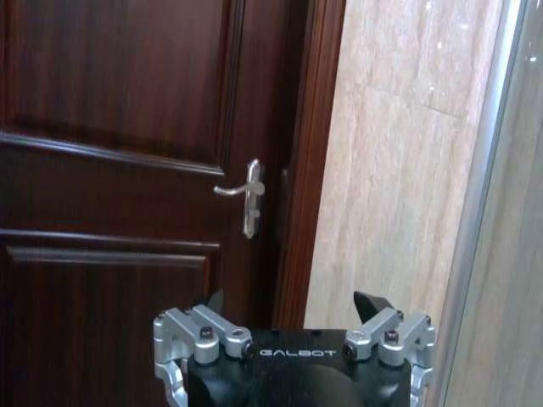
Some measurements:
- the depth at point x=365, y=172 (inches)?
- Somewhere near 26.2 inches.
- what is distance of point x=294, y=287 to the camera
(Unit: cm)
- Roughly 62.6 centimetres.
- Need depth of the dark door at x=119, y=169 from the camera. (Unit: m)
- Looks like 0.588 metres.
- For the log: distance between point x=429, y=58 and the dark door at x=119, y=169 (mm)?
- Looks like 754 millimetres.
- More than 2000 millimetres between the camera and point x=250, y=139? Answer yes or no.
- No
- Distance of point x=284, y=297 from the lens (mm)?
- 629 millimetres or so.
